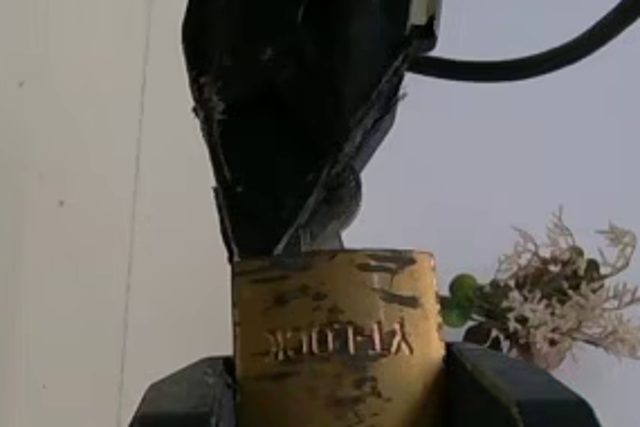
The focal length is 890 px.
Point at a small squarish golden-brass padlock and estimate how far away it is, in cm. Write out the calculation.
Pixel: (335, 326)
Edges: (234, 354), (443, 346)
Size in the image = √((443 - 234)² + (354 - 346)²) = 209 px
Real size ≈ 2.3 cm
Distance = focal length × real size / size in the image = 890 × 2.3 / 209 = 9.8 cm
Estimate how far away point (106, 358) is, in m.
0.337
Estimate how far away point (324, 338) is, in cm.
9.8
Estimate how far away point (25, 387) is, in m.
0.266
